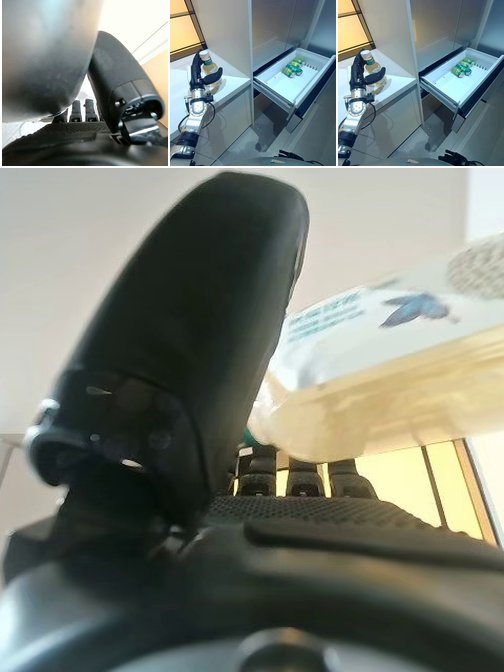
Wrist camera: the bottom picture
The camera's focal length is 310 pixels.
Compare the depth of the bottle at column 435, row 367 and the surface at column 314, row 203. Which is farther? Answer in a sentence.
Answer:
The farther one is the surface at column 314, row 203.
Please report the distance between the lens and the surface at column 402, row 387. Use millimetres. Tell me briefly.
Answer:
106 mm from the camera.
How far into the scene is the surface at column 286, row 438, counting from the camera, in millimetres? Answer in a sentence.
Answer:
That's 124 mm.
Report the point-to-point distance between the surface at column 453, row 461 and the bottle at column 435, row 367. Use millimetres. Tell me briefly.
Answer:
Around 564 mm.
Which is at less depth: the surface at column 305, row 299 or the surface at column 453, row 461? Tell me briefly.
Answer:
the surface at column 305, row 299
is the surface at column 457, row 377 further away than 78 mm from cam
Answer:
Yes.
